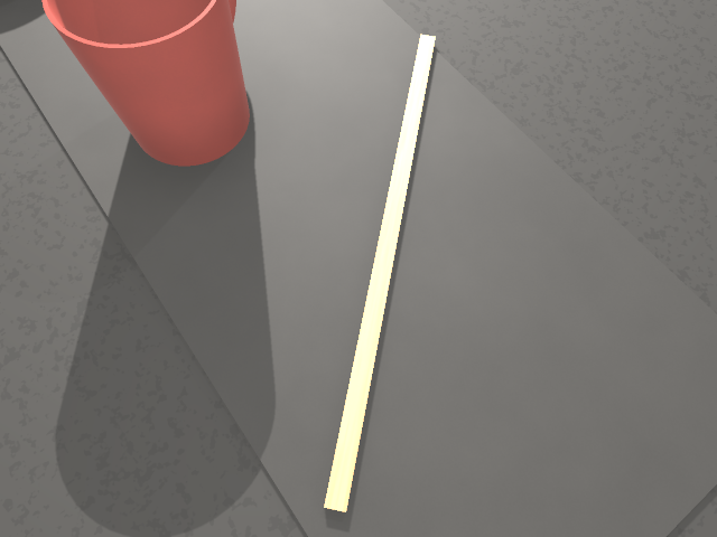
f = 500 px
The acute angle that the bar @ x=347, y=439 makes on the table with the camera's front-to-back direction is 9 degrees.
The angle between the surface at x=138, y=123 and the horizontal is 87 degrees.
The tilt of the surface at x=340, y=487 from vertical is 90 degrees.
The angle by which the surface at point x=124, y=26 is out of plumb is 3 degrees.
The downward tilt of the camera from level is 67 degrees.
